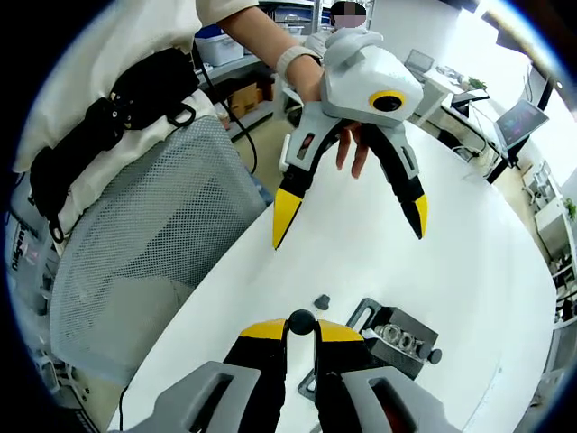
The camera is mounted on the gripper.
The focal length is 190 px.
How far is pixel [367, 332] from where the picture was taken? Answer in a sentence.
Pixel [367, 332] is at a depth of 6.9 inches.
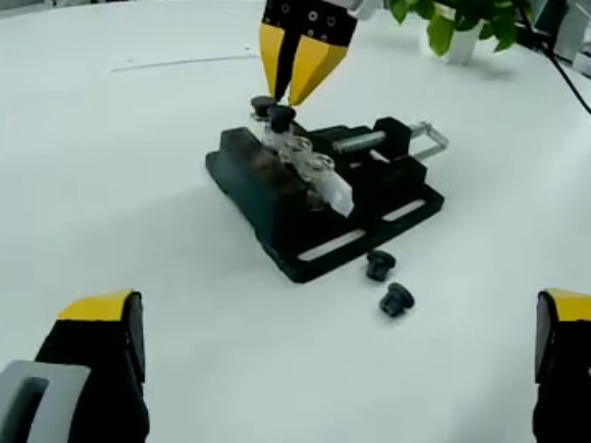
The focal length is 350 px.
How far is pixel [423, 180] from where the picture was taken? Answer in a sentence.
Pixel [423, 180] is at a depth of 11.0 inches.
